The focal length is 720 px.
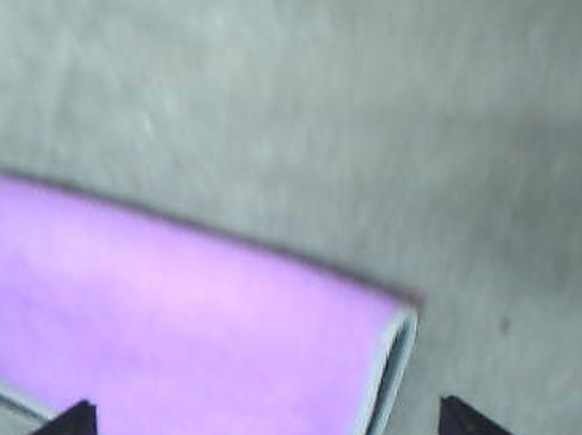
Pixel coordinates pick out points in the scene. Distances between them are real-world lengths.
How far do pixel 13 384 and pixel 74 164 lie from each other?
11.6 centimetres

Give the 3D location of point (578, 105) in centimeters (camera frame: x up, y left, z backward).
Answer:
(4.4, -11.4, -29.4)

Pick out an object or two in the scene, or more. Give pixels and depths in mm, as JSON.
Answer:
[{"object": "folded cloth", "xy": [165, 340], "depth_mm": 329}]

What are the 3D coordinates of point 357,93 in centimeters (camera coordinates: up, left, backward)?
(5.6, -3.0, -32.9)

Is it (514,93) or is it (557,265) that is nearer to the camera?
(557,265)

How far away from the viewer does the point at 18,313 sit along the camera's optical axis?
1.165 feet

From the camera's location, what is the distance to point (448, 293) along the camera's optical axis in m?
0.30

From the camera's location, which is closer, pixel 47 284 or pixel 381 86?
pixel 381 86

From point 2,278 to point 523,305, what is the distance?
248 mm

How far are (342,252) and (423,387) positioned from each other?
0.07m

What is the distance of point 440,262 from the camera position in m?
0.30

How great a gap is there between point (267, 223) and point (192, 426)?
0.320 ft

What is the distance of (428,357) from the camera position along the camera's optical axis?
0.967 ft

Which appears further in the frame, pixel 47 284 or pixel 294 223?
pixel 47 284

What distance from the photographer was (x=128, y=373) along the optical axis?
332 mm

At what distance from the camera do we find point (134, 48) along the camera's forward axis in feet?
1.24

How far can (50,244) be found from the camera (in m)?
0.35

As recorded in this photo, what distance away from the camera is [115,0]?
390 mm
